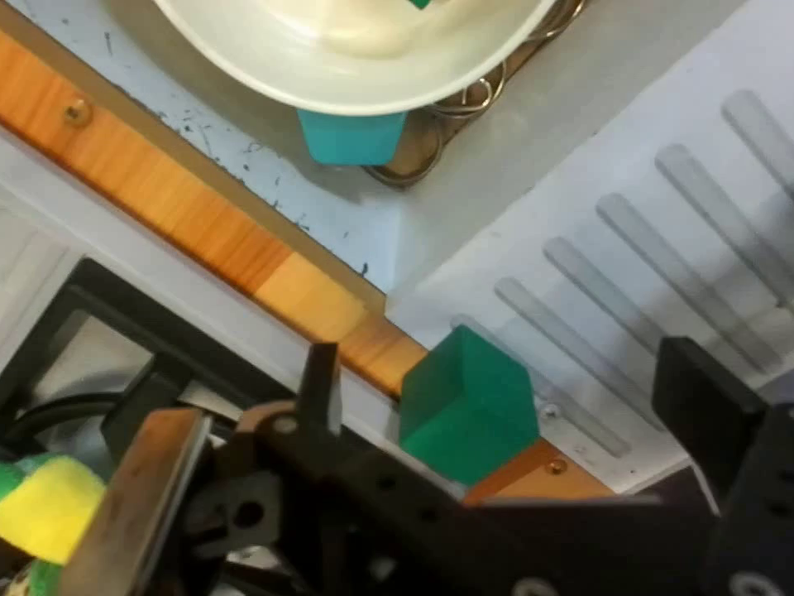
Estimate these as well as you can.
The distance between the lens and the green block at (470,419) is 17.2 centimeters.
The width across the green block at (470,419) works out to 4.2 centimeters.
